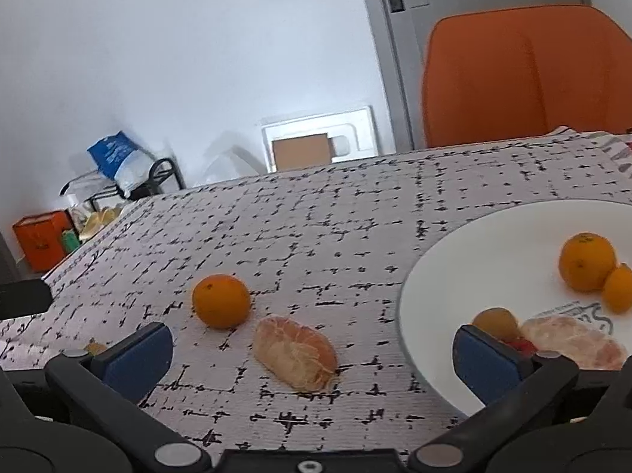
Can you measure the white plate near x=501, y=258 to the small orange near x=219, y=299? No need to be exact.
The distance is about 19 centimeters.

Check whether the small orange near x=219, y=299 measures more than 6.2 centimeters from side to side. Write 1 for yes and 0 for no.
0

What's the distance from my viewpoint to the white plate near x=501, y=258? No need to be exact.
Approximately 27 centimeters.

